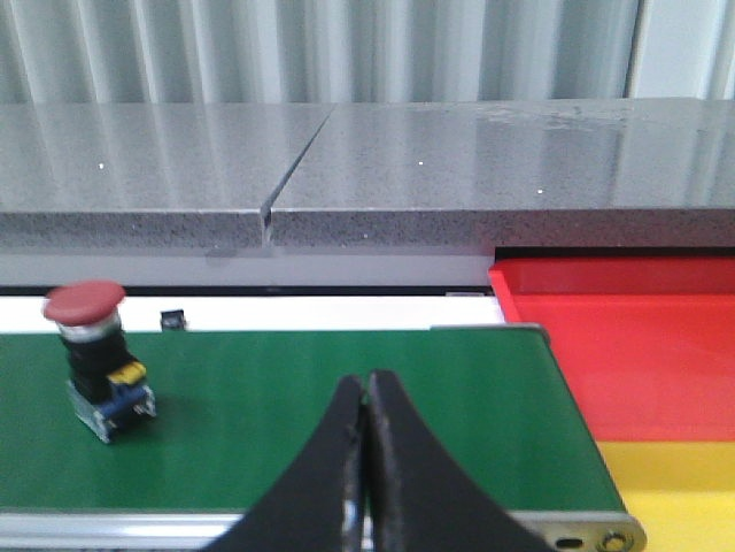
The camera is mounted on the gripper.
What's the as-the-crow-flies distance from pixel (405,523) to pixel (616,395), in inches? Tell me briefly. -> Measured point to point, pixel (405,523) and pixel (616,395) are 16.0 inches apart.
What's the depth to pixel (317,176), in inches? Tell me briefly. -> From the viewpoint of this photo, pixel (317,176) is 24.8 inches away.
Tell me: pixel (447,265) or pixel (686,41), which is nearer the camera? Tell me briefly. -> Of pixel (447,265) and pixel (686,41), nearest the camera position is pixel (447,265).
